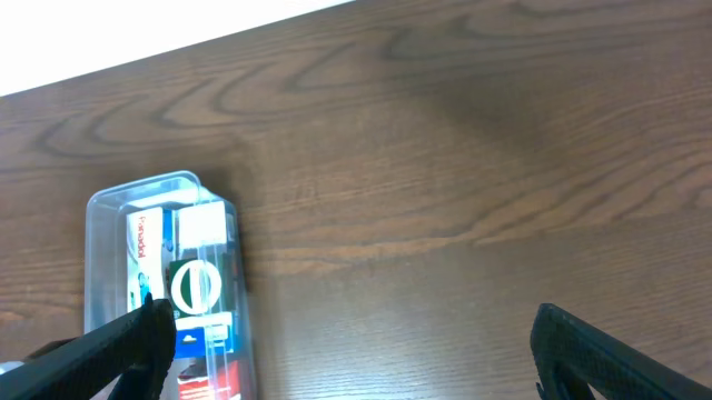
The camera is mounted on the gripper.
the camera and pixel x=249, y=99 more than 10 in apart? Yes
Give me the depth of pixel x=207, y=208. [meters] The depth is 0.418 m.
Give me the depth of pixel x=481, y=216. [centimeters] That's 40.1 cm.
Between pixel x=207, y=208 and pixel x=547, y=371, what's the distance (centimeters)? About 39.6 cm, straight-line.
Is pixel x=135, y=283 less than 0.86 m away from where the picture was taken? Yes
